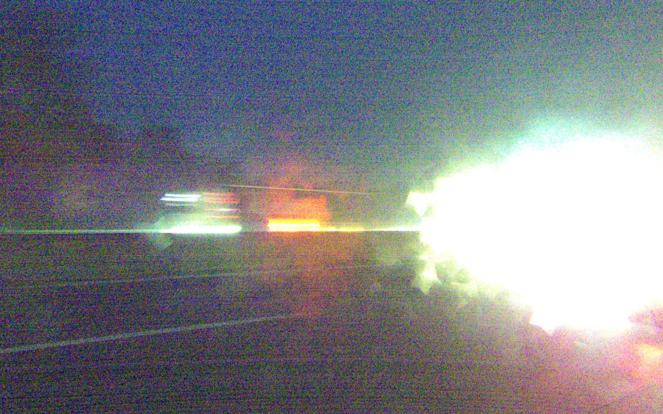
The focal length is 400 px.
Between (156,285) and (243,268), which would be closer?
(156,285)

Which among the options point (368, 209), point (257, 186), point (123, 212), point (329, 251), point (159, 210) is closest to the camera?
point (329, 251)

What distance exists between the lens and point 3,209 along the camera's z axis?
37504 mm

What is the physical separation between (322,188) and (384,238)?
22187 mm

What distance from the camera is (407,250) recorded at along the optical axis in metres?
12.9

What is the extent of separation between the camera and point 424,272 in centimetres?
947

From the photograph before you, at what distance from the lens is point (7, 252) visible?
8077 millimetres

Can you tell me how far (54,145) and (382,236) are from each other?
139ft

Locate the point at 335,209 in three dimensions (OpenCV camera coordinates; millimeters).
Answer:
(378, 230, 35175)

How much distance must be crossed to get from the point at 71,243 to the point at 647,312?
10689 millimetres

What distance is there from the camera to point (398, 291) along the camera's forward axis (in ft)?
24.1

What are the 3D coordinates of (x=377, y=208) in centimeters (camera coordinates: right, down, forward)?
(426, 16, 3687)

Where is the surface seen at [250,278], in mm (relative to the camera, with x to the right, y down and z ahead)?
(-1641, 1398, 8157)

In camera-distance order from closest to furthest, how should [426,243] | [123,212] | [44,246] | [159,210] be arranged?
[44,246]
[426,243]
[123,212]
[159,210]

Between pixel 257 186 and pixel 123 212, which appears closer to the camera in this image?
pixel 257 186

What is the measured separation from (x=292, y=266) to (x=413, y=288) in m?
3.52

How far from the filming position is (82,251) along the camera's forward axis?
28.4 feet

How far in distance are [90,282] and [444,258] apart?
375 inches

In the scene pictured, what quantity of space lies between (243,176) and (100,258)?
74.2 feet

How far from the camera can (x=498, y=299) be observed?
268 inches

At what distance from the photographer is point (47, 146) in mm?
41657

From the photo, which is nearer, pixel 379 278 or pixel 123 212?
pixel 379 278

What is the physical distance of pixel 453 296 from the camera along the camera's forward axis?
7.06 m
